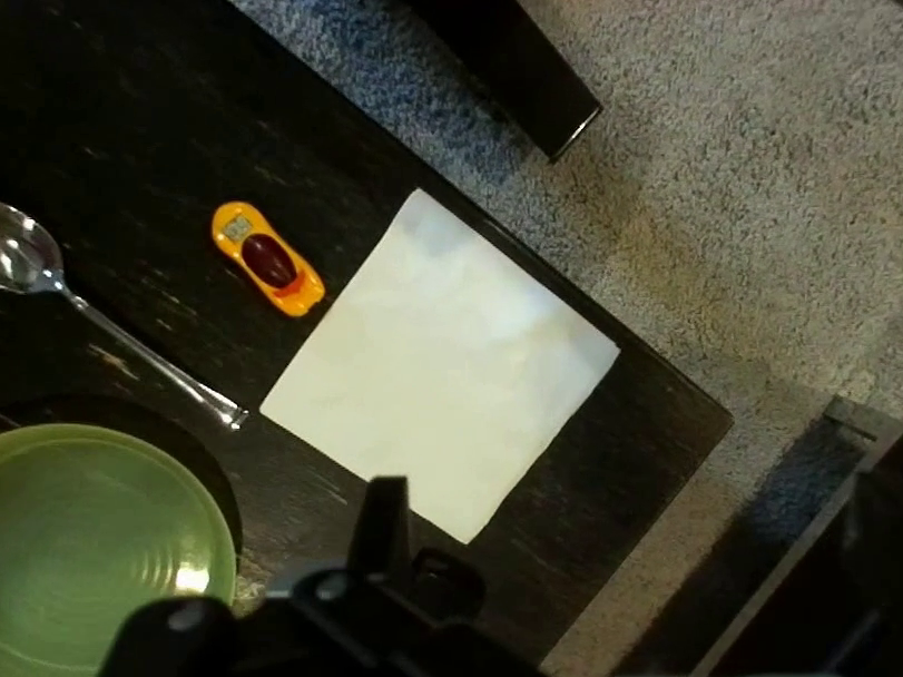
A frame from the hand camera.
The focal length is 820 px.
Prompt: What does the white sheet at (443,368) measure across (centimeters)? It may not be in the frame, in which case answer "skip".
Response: Roughly 16.4 cm.

